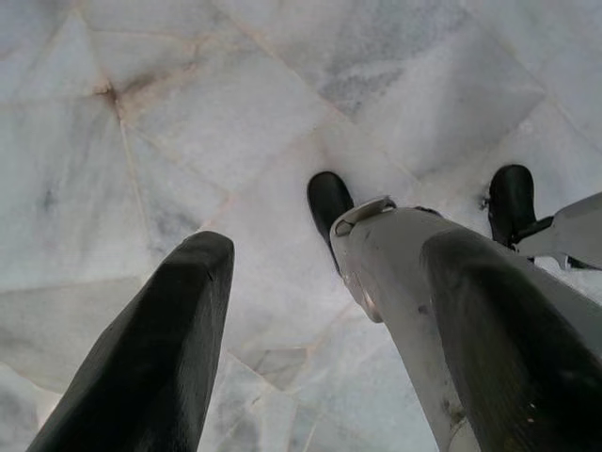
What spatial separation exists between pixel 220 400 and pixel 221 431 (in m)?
0.064

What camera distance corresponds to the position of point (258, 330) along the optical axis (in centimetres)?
66.7

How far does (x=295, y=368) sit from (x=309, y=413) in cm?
9.5

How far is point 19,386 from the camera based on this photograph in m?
0.677

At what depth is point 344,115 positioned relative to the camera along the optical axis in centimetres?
61.7

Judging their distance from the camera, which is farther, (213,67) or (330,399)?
(330,399)

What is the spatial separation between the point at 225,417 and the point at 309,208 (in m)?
0.416

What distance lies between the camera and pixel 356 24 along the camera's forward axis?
0.593m

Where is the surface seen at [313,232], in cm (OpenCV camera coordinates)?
(1.4, 1.2, 65.0)

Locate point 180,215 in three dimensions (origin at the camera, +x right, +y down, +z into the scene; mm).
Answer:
(-211, -17, 638)

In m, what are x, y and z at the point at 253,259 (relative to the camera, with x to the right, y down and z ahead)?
(-0.089, 0.059, 0.650)

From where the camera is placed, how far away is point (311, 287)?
2.169 ft

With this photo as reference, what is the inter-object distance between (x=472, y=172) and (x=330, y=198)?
0.815 ft

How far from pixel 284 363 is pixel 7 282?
50.1 cm

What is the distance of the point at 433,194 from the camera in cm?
64.3

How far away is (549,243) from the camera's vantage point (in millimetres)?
472

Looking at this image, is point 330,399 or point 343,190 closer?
point 343,190

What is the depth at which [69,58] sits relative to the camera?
1.952 feet

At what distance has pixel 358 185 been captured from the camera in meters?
0.637

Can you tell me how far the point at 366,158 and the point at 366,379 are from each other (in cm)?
39.3
